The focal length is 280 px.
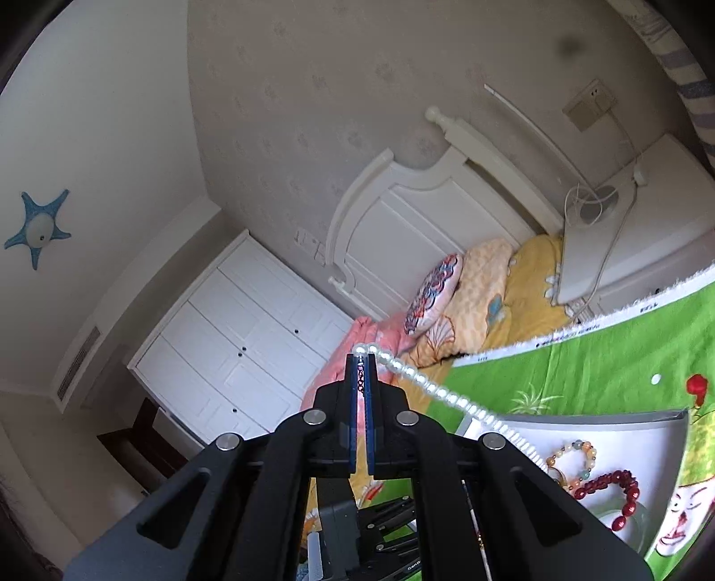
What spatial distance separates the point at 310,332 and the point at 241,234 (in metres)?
1.155

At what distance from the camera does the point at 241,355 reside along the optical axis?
7.047ft

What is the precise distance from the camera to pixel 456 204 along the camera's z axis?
0.953 metres

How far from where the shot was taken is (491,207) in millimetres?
869

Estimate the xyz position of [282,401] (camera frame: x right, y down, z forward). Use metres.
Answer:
(-0.648, 0.890, 2.133)

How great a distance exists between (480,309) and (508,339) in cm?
14.8

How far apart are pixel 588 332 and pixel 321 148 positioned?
4.213 ft

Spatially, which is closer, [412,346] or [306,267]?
[412,346]

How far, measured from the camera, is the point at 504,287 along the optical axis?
814mm

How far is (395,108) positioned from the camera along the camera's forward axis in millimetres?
819

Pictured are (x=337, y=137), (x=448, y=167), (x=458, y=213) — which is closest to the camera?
(x=448, y=167)

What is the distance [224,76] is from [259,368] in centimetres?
216.7

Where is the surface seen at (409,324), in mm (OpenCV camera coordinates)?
(196, 114, 1081)

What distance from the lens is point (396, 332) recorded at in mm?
1353

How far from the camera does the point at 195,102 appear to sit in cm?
135.8

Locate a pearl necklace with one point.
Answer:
(428, 385)

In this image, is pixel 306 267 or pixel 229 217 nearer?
pixel 306 267

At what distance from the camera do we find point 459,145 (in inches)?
29.29
